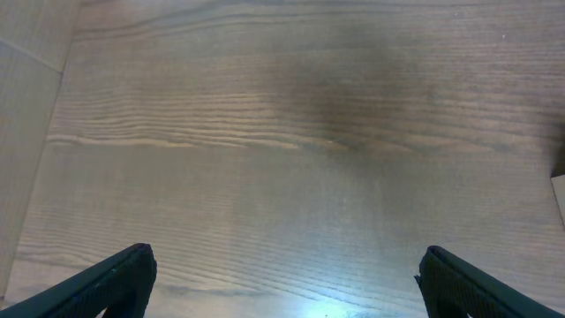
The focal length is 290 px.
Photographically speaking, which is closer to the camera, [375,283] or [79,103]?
[375,283]

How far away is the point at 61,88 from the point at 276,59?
0.410 m

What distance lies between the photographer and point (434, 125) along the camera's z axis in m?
0.343

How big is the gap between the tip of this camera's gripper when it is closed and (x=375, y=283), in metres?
0.270

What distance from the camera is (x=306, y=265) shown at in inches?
13.54

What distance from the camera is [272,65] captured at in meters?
0.418

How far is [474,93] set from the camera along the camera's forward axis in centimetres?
34.0

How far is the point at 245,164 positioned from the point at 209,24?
24.9cm

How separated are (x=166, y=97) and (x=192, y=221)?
0.665ft

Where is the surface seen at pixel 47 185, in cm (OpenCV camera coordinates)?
(-39.8, 4.4, 47.4)

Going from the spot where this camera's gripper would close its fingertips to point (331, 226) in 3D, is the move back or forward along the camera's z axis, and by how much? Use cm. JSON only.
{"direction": "forward", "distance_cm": 25.2}

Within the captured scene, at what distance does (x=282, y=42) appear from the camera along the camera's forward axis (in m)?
0.423

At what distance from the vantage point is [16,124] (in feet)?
1.507

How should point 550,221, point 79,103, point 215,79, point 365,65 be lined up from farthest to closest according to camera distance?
point 79,103, point 215,79, point 365,65, point 550,221

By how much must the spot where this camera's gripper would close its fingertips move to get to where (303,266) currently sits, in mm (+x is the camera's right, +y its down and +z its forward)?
(23, 95, 250)

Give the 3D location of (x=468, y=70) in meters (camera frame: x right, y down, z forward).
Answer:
(0.224, -0.109, 0.347)

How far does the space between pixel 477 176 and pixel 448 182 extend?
3.0 centimetres

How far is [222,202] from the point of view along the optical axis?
38.9cm

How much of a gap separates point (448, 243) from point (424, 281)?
26.1 cm

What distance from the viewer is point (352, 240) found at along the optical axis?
0.337m

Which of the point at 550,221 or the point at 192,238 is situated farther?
the point at 192,238

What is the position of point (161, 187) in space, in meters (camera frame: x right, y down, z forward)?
(-0.182, 0.041, 0.419)

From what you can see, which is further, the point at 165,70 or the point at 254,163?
the point at 165,70

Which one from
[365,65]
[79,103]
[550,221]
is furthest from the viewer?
[79,103]

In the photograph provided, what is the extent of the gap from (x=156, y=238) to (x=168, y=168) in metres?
0.101

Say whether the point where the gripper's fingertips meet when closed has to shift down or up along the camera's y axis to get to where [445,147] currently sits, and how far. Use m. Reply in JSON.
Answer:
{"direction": "up", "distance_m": 0.048}

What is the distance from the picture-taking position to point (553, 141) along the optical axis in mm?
308
